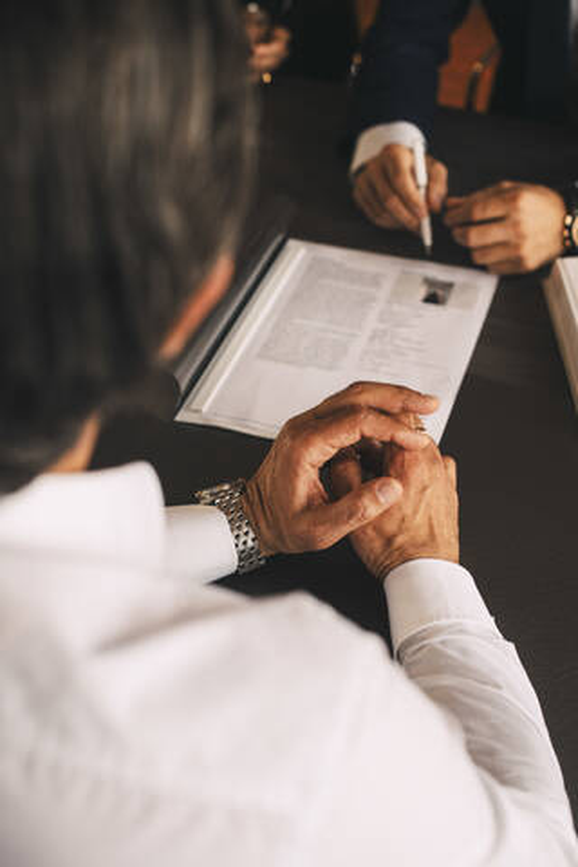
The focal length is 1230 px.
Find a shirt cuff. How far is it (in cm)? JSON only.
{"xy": [432, 598], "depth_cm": 85.8}
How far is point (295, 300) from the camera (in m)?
1.119
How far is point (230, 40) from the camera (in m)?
0.607
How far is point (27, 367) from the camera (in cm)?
60.3
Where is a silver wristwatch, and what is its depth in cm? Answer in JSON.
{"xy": [235, 521], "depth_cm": 92.4}
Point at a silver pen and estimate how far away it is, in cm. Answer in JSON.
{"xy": [423, 194], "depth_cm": 119.0}
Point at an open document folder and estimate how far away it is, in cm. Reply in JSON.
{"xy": [340, 335], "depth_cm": 107.8}
